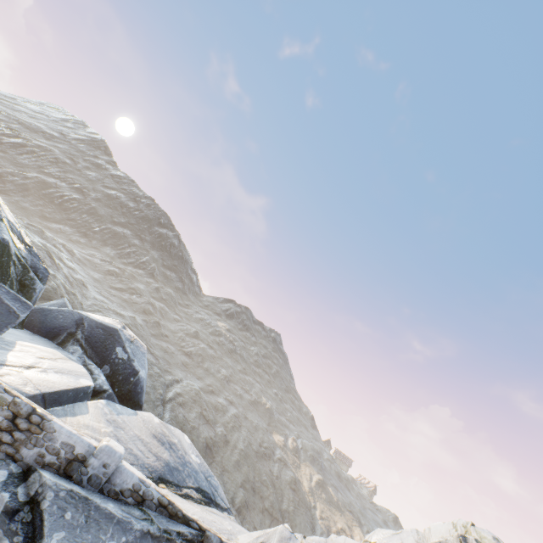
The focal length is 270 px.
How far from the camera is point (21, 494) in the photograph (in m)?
6.19

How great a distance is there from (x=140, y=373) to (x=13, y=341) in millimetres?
6321

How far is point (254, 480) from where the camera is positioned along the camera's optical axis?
35250mm

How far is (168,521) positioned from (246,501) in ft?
94.9

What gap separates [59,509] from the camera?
6.09m

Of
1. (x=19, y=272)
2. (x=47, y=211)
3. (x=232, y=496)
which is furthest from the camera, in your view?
(x=47, y=211)

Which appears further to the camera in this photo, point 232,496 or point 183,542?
point 232,496

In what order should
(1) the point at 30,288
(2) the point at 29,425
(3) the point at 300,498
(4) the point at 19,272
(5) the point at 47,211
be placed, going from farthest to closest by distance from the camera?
(5) the point at 47,211
(3) the point at 300,498
(1) the point at 30,288
(4) the point at 19,272
(2) the point at 29,425

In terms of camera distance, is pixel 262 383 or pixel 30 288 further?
pixel 262 383

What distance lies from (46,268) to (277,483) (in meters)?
42.3

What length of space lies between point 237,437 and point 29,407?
3858cm

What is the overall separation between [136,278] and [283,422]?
1935 inches

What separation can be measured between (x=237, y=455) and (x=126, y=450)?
100ft

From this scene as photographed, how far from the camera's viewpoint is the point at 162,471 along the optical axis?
11.3 meters

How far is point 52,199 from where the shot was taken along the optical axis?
6384cm

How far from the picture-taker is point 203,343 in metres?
64.8

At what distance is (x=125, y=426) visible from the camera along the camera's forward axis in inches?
462

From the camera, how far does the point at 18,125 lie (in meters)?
71.4

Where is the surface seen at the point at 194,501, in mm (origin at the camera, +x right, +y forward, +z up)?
(-3332, 11781, -9959)

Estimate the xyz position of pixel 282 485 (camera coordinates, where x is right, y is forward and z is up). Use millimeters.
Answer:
(1691, 40094, -31636)

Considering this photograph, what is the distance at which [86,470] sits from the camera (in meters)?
7.00

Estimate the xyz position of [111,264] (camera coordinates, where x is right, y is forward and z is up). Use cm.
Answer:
(-3602, 6116, 162)

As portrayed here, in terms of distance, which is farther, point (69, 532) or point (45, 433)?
point (45, 433)
